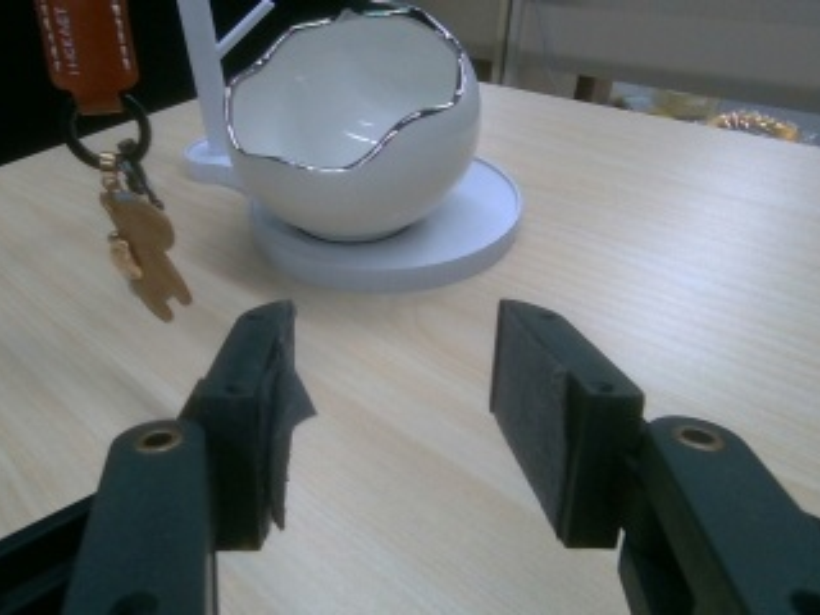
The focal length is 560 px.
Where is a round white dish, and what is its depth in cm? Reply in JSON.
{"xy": [470, 219], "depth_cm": 32.2}
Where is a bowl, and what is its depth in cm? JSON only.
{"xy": [354, 116], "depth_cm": 33.4}
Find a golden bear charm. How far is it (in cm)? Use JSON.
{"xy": [147, 252], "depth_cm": 20.1}
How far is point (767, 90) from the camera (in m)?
1.361
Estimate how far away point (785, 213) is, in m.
0.340
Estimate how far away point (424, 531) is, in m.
0.189
